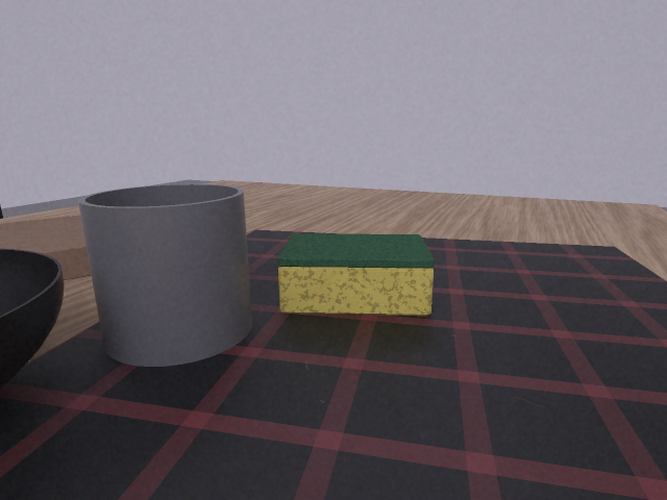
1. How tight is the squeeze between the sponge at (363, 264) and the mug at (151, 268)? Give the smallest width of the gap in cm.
1.9 cm
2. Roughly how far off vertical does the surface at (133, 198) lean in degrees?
0 deg
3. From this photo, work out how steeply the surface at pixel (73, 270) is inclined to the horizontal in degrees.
90 deg
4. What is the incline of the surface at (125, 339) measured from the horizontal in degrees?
90 deg
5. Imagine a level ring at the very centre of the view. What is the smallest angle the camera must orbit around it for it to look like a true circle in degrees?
74 deg
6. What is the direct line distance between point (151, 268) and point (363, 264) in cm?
12.0 cm
